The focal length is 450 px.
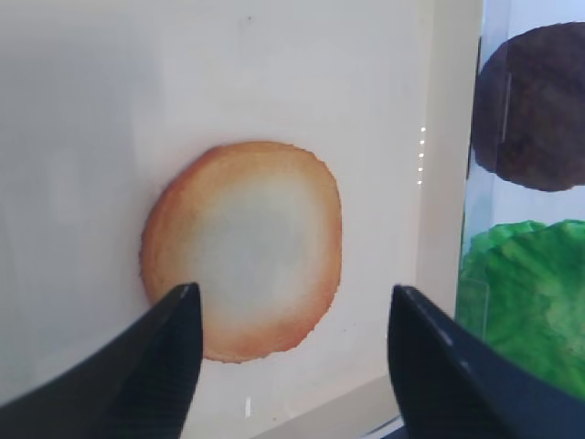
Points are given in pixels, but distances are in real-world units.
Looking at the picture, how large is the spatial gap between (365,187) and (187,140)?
102mm

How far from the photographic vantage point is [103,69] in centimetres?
15.6

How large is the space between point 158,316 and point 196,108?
10.1cm

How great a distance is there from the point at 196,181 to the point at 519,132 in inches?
7.14

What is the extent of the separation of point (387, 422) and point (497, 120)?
0.186 m

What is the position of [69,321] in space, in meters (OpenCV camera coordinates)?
(-0.081, 0.044, 0.164)

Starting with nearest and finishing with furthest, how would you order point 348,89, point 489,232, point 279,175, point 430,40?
point 279,175 → point 348,89 → point 430,40 → point 489,232

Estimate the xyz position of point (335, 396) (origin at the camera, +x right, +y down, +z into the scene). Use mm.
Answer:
(23, 110, 252)

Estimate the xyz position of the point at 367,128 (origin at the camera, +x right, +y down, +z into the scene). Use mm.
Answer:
(38, -36, 230)

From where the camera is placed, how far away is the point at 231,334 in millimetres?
193

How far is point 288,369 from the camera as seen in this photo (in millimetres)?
228

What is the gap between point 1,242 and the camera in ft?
0.485

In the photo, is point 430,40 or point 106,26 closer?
point 106,26

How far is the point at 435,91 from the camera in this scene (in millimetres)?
249

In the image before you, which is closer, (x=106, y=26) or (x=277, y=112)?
(x=106, y=26)

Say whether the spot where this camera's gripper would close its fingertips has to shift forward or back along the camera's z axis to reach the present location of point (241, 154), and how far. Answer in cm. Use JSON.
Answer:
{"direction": "forward", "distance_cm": 6.2}

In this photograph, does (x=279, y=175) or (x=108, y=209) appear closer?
(x=108, y=209)

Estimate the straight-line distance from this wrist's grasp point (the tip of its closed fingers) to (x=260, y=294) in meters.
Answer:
0.081

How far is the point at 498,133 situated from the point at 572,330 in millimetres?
124

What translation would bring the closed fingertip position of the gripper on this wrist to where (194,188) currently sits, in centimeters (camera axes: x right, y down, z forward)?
(-4.0, -3.2, 5.4)

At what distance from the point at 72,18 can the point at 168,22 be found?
0.105 ft

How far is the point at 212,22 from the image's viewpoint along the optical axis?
174 millimetres

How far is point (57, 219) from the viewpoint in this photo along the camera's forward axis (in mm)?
156

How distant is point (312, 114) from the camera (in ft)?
0.684

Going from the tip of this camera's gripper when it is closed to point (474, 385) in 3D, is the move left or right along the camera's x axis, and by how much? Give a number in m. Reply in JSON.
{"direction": "right", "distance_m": 0.029}

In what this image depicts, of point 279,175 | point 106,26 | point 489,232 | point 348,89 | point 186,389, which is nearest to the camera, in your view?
point 186,389

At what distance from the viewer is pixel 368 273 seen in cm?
25.1
